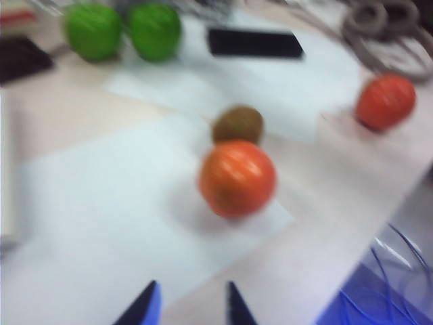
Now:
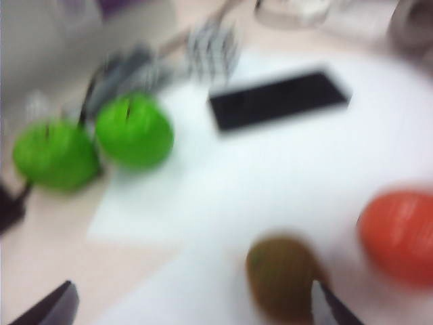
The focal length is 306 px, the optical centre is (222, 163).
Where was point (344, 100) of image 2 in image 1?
[299, 55]
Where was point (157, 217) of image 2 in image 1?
[159, 90]
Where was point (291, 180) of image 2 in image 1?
[254, 90]
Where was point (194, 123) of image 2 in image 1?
[192, 44]
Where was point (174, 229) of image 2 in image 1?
[171, 98]
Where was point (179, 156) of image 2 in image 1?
[178, 60]
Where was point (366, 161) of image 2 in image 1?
[304, 91]
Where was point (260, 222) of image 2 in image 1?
[229, 106]
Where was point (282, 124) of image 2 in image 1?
[255, 60]
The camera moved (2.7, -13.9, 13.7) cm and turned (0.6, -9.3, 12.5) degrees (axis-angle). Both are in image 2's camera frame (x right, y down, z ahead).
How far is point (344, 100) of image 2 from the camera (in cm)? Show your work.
Same point in image 1: (299, 55)
Lens distortion: small
Corrected for the turn = (299, 55) rotated by (-0.6, 9.3, -12.5) degrees = (327, 33)
Parallax in y = 33 − 100 = -67 px
Pixels from centre = 33 − 163 = -130 px
Depth = (focal length × move down − pixels from centre × move ahead) ÷ parallax = (306 × (-13.9) − (-130) × 13.7) ÷ (-67) = (-4253.4 − (-1781)) ÷ (-67) = -2472.4 ÷ (-67) = 36.9 cm
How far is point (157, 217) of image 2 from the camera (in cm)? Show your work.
Same point in image 1: (159, 90)
Lens distortion: small
Corrected for the turn = (159, 90) rotated by (-0.6, 9.3, -12.5) degrees = (196, 105)
Parallax in y = 105 − 217 = -112 px
Pixels from centre = 105 − 163 = -58 px
Depth = (focal length × move down − pixels from centre × move ahead) ÷ parallax = (306 × (-13.9) − (-58) × 13.7) ÷ (-112) = (-4253.4 − (-794.6)) ÷ (-112) = -3458.8 ÷ (-112) = 30.9 cm
